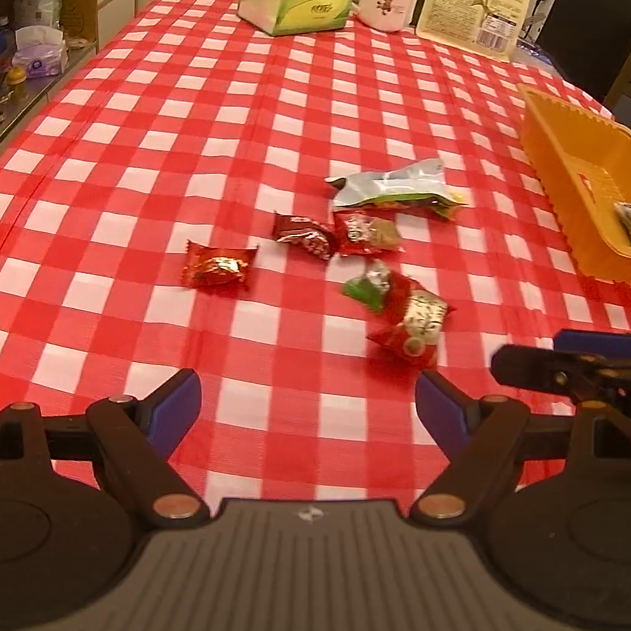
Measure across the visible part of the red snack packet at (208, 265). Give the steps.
Physical span ~ 4.2 cm
Opposite edges: (186, 263), (249, 270)
Span in the image = sqrt((249 - 186)**2 + (270 - 263)**2) = 63 px
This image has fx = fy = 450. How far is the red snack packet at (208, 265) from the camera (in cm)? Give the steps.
Distance = focal length * physical span / span in the image = 450 * 4.2 / 63 = 30.0 cm
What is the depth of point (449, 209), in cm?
37.6
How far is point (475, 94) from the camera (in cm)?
57.0
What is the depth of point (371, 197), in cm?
34.5
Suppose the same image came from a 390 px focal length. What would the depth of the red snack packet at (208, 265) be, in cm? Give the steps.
Distance = focal length * physical span / span in the image = 390 * 4.2 / 63 = 26.0 cm
